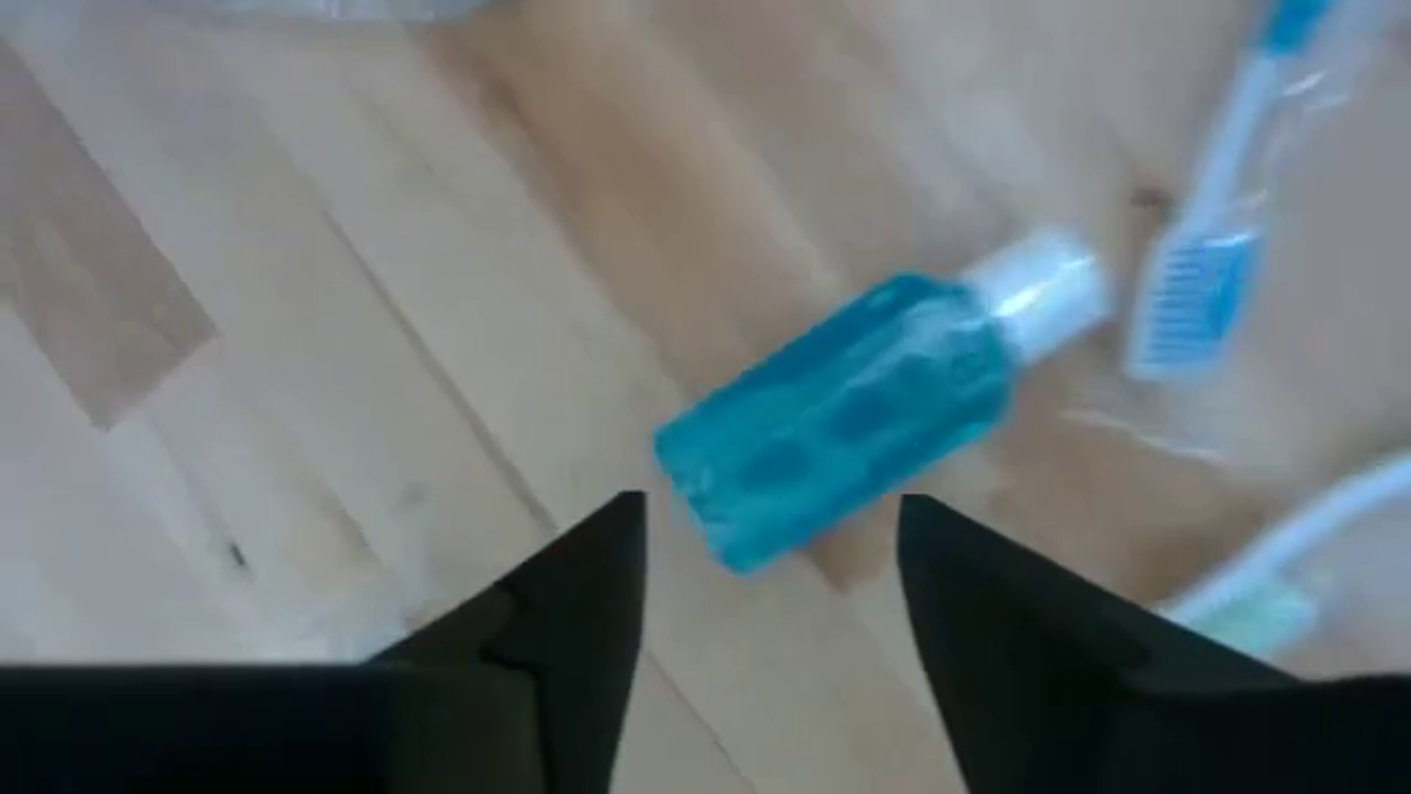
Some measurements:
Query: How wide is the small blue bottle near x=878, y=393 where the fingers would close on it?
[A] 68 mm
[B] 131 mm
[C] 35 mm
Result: C
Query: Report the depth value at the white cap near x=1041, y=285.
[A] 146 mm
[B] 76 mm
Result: A
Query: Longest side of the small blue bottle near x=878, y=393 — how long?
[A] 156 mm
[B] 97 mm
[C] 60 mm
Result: B
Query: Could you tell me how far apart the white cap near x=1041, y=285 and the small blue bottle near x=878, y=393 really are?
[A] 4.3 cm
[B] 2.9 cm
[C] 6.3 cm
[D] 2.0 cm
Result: A
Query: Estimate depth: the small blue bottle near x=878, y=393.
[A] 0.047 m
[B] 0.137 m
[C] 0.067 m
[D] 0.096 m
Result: B
